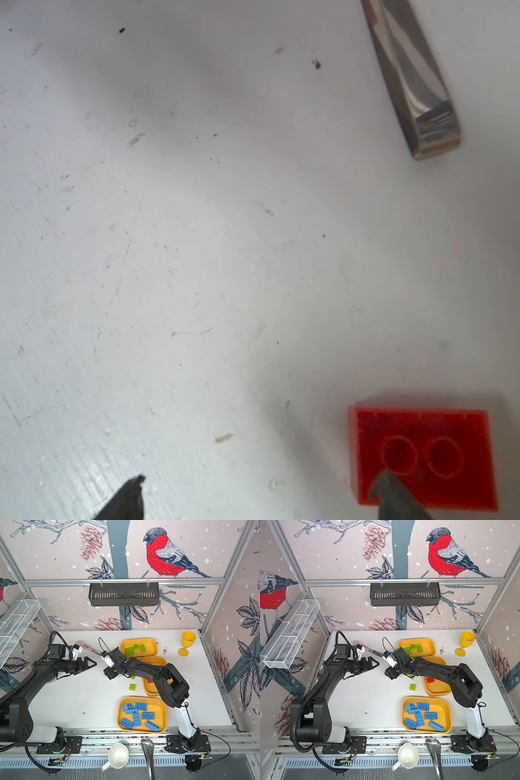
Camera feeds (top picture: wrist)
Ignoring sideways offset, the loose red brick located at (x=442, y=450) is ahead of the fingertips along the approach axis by 1 inch.
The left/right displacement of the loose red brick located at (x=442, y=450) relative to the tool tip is 3 inches to the right.
